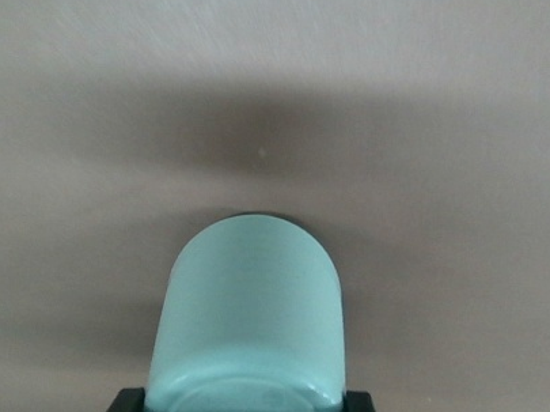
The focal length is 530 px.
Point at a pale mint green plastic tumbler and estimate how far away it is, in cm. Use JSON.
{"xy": [247, 367], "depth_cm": 13.4}
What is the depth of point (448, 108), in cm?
20.5
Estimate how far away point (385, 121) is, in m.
0.206
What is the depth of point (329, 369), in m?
0.144
